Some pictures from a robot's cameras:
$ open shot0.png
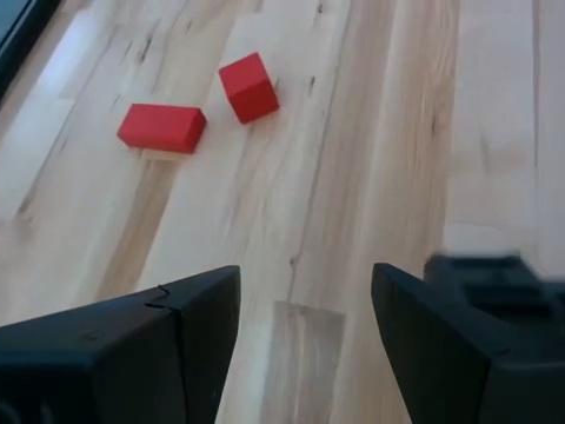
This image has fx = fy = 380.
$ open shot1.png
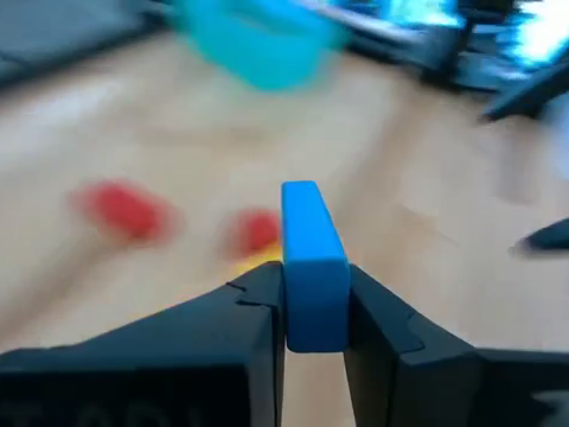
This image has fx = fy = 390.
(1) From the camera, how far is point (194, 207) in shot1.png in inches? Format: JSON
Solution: {"estimate_in": 12.3}
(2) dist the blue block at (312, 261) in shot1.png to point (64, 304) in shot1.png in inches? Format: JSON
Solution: {"estimate_in": 8.3}
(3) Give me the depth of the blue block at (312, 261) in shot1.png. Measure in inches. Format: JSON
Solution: {"estimate_in": 3.4}
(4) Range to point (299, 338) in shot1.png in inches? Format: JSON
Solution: {"estimate_in": 3.4}
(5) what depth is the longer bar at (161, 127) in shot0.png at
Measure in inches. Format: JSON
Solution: {"estimate_in": 10.7}
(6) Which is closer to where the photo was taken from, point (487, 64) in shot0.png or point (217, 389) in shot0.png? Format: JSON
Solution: {"estimate": "point (217, 389) in shot0.png"}
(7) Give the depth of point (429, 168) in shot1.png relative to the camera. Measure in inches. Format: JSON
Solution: {"estimate_in": 16.3}
